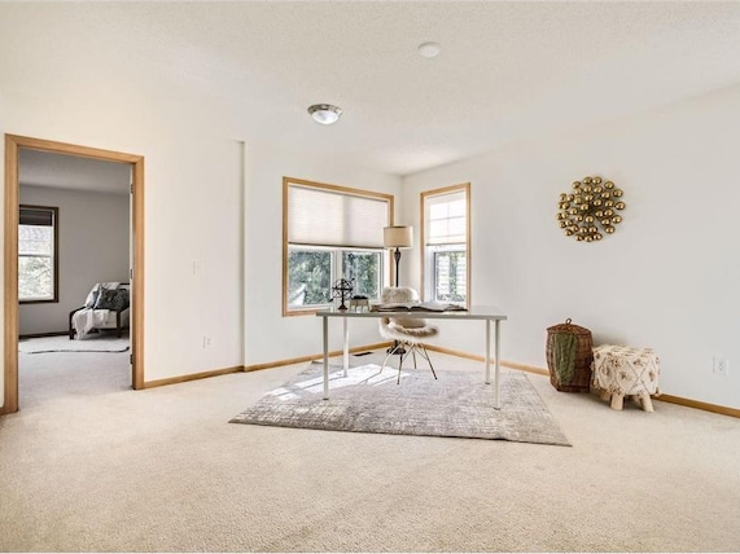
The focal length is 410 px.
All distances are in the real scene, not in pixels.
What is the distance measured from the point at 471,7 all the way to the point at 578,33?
656 millimetres

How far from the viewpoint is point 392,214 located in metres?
5.53

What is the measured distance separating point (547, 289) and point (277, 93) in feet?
9.77

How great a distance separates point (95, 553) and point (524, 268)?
3864mm

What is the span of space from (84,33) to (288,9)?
117 cm

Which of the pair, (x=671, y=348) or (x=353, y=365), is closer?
(x=671, y=348)

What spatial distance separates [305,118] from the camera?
141 inches

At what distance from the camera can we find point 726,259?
9.39 ft

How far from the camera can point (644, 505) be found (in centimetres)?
179

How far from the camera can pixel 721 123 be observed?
9.46 ft

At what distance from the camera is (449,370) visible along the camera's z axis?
13.7ft

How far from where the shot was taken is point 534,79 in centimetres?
275

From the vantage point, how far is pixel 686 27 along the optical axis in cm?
213

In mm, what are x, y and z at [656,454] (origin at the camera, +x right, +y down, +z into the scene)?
(1616, 1005, 2271)

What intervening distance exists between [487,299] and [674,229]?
6.20ft

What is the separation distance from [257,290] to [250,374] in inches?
33.7

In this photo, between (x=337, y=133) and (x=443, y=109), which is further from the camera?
(x=337, y=133)

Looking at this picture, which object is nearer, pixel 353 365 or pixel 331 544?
pixel 331 544

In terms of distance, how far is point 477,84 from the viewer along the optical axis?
9.37 feet

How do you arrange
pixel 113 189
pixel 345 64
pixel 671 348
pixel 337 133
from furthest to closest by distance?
1. pixel 113 189
2. pixel 337 133
3. pixel 671 348
4. pixel 345 64

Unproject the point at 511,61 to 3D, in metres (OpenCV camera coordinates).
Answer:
(0.87, -1.33, 2.51)

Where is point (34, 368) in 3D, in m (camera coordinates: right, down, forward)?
(-3.53, 0.96, 4.51)

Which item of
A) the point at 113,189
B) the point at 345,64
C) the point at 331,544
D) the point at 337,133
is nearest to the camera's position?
the point at 331,544
